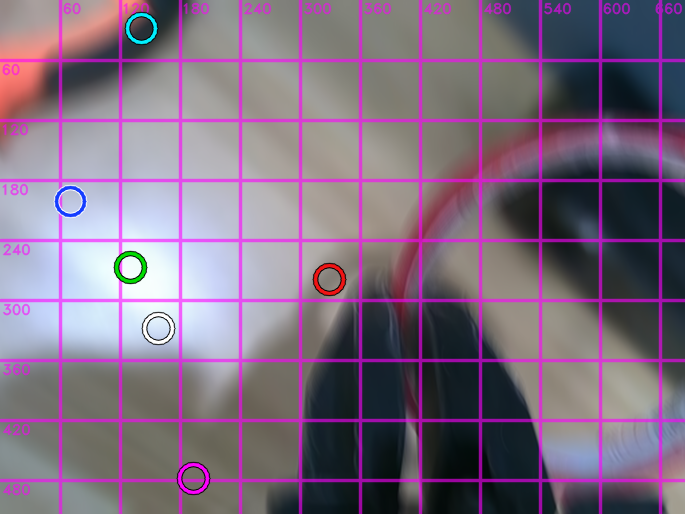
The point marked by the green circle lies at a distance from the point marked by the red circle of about 6 centimetres.
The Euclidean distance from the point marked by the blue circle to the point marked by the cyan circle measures 6 centimetres.
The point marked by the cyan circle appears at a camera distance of 17 centimetres.
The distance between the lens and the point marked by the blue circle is 16 centimetres.
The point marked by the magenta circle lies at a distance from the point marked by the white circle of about 4 centimetres.
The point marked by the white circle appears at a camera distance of 16 centimetres.
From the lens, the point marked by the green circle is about 16 centimetres away.
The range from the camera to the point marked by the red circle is 18 centimetres.
